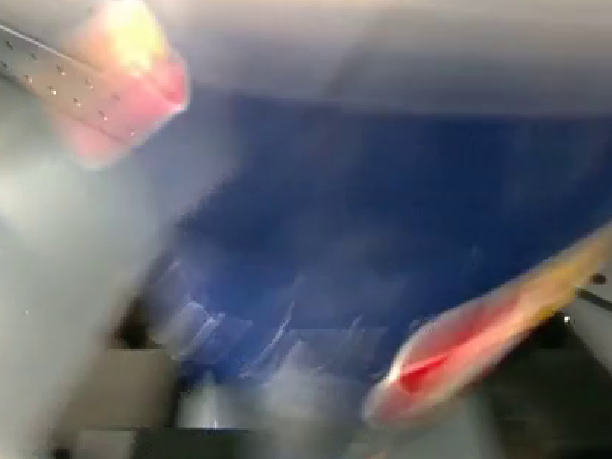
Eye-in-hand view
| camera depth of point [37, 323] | 24.4 cm |
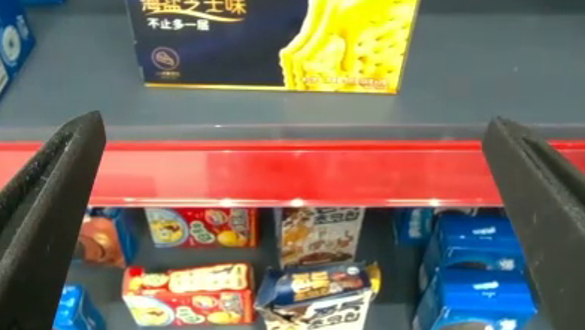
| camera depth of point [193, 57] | 30.6 cm |
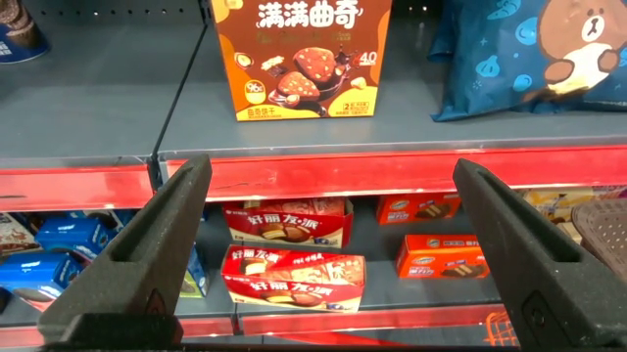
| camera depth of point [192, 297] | 62.1 cm |
